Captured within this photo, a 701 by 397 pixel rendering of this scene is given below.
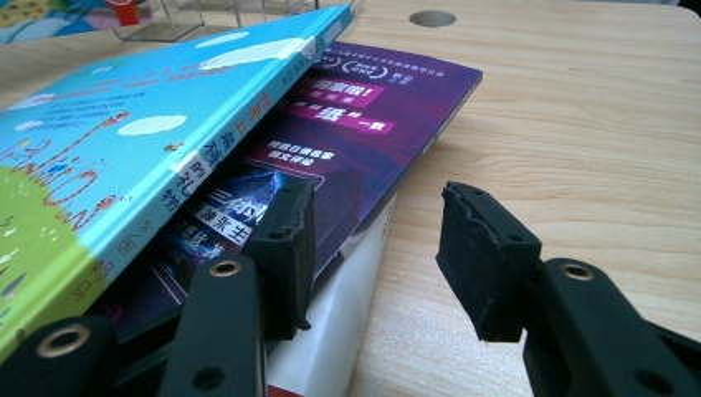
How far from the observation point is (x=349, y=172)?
0.150 m

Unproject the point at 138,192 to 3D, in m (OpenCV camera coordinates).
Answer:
(-0.061, -0.002, 0.102)

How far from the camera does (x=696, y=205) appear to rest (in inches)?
7.30

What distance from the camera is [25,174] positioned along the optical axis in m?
0.139

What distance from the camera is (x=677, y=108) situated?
0.246 meters

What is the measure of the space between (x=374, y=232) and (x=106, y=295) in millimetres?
93

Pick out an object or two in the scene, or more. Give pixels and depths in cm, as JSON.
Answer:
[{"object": "purple book", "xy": [372, 100], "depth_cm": 18.9}, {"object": "white-edged book", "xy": [339, 330], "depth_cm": 11.7}]

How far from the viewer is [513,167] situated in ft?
0.702

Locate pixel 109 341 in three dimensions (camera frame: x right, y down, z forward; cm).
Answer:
(-3.7, 2.2, 5.5)

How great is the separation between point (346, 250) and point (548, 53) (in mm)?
296

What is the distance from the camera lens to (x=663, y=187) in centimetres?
19.6

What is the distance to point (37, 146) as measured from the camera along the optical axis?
0.172 m

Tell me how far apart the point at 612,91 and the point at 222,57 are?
0.275 meters

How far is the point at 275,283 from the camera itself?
0.074 metres

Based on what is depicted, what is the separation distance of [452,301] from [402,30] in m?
0.303

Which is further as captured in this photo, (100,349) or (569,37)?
(569,37)

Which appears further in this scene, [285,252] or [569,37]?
[569,37]

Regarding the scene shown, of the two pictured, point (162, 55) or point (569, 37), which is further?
point (569, 37)
